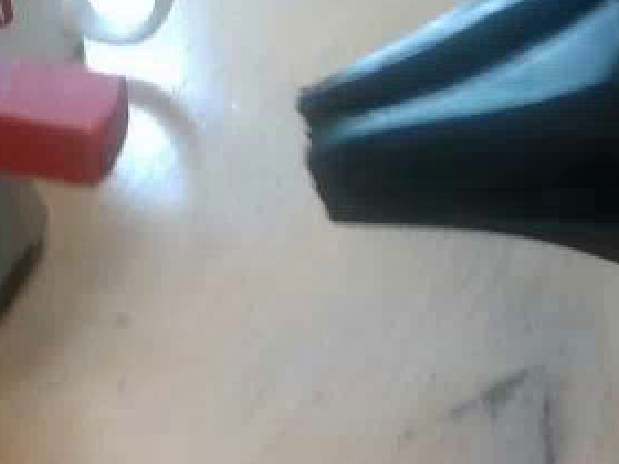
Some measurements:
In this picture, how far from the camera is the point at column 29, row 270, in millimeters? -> roughly 448 mm
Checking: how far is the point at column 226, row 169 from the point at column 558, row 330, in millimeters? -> roughly 136 mm
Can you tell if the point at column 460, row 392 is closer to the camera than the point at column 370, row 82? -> no
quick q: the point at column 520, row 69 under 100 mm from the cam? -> no
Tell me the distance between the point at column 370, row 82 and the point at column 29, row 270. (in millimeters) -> roughly 213 mm
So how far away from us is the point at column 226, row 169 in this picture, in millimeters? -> roughly 487 mm
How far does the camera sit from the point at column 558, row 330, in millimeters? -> roughly 430 mm
